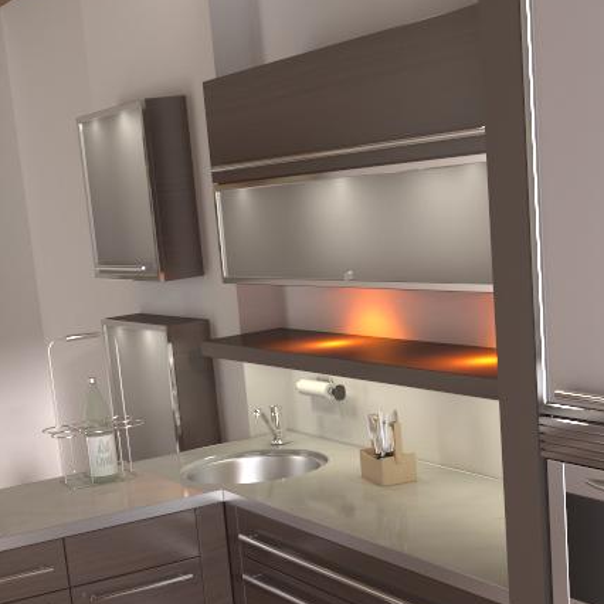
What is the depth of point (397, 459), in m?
3.41
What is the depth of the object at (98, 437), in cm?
380.6
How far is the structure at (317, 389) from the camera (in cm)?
394.1
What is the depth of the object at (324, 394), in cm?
395.3
